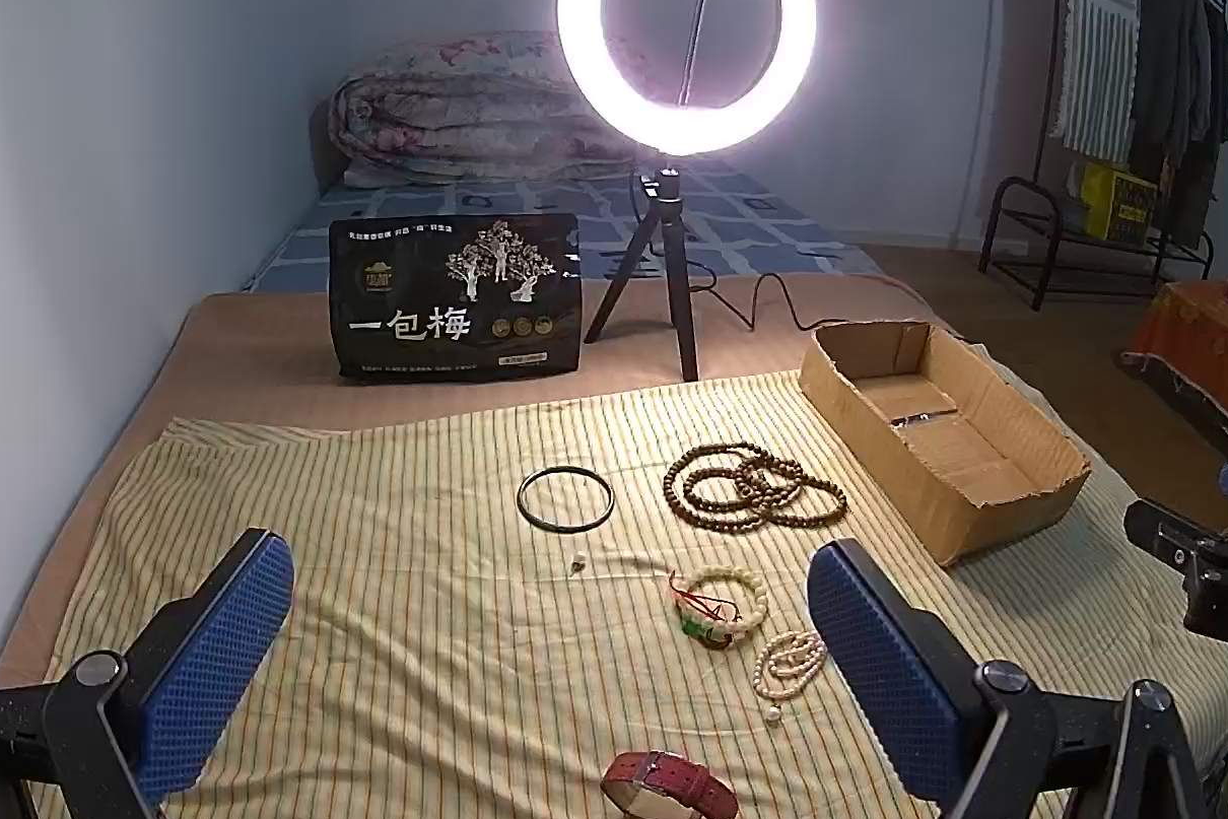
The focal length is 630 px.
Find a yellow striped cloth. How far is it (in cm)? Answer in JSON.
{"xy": [398, 790], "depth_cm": 25.8}
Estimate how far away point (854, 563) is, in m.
0.095
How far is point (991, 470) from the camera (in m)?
0.450
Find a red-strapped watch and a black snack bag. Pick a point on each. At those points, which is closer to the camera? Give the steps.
Red-strapped watch: at (663, 790), depth: about 21.9 cm
Black snack bag: at (426, 295), depth: about 57.2 cm
Depths: 21.9 < 57.2
Closer to the camera: red-strapped watch
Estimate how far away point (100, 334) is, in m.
0.484
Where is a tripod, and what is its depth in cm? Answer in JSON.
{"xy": [663, 190], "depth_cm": 56.9}
